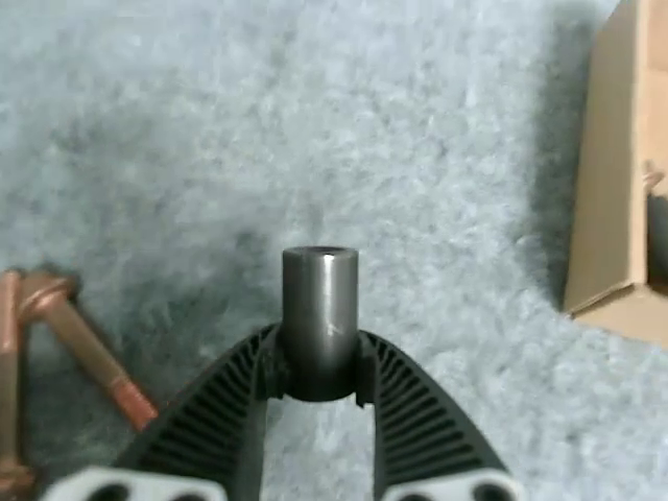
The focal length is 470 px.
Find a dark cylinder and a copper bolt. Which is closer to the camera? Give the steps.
Dark cylinder: pixel (318, 338), depth ≈ 11.2 cm
Copper bolt: pixel (15, 474), depth ≈ 13.5 cm
Comparison: 11.2 < 13.5
Closer to the camera: dark cylinder
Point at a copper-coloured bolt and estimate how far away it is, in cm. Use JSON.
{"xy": [45, 291], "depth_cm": 15.6}
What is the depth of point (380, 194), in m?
0.193
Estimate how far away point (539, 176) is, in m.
0.206
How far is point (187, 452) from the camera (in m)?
0.079
